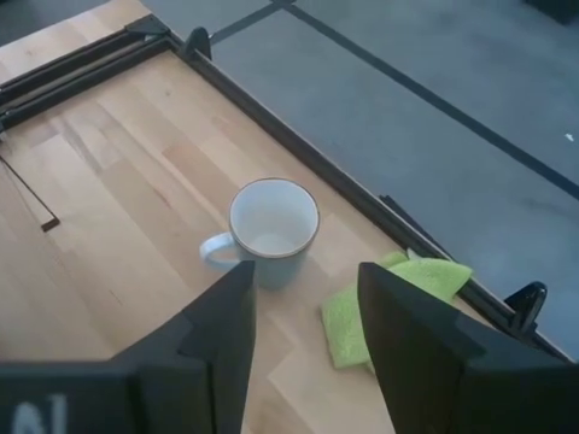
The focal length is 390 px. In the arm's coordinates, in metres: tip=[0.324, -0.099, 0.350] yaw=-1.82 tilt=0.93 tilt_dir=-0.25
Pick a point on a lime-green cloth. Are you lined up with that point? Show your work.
Lime-green cloth: at (438, 276)
Spot straight below the gripper: (289, 416)
Gap right in the picture ≈ 0.179 m
Gap up in the picture ≈ 0.149 m
Picture right, in the arm's axes = (cos(yaw), sin(yaw)) = (cos(-1.82), sin(-1.82)) = (-0.247, -0.969)
Picture up, in the arm's axes = (-sin(yaw), cos(yaw)) = (0.969, -0.247)
Move = gap right × picture right + gap up × picture up = 0.179 × (-0.247, -0.969) + 0.149 × (0.969, -0.247) = (0.100, -0.210) m
Goal = tip + move = (0.324, -0.099) + (0.100, -0.210) = (0.424, -0.309) m
Distance to move = √(0.100² + (-0.210)²) = 0.233 m
Lined up (within 0.02 m)? 0.233 ≥ 0.02, so no
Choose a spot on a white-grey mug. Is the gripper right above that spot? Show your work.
White-grey mug: at (274, 210)
Spot straight below the gripper: (289, 416)
Gap right in the picture ≈ -0.017 m
Gap up in the picture ≈ 0.181 m
Picture right, in the arm's axes = (cos(yaw), sin(yaw)) = (cos(-1.82), sin(-1.82)) = (-0.247, -0.969)
Picture up, in the arm's axes = (-sin(yaw), cos(yaw)) = (0.969, -0.247)
Move = gap right × picture right + gap up × picture up = -0.017 × (-0.247, -0.969) + 0.181 × (0.969, -0.247) = (0.180, -0.028) m
Goal = tip + move = (0.324, -0.099) + (0.180, -0.028) = (0.504, -0.127) m
Distance to move = √(0.180² + (-0.028)²) = 0.182 m
Lined up (within 0.02 m)? 0.182 ≥ 0.02, so no
